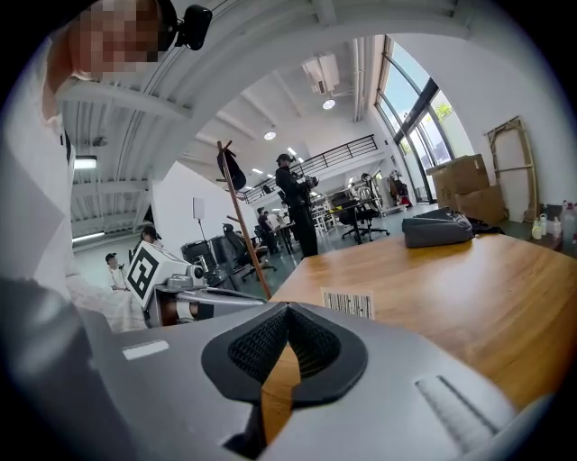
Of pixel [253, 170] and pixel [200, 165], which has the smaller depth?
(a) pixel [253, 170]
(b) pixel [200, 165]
(b)
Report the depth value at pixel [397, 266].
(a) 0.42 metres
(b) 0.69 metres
(a)
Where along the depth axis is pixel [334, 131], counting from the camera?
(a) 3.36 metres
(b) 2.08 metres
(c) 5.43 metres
(c)
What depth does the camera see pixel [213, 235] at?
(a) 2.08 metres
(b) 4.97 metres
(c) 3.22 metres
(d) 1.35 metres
(c)
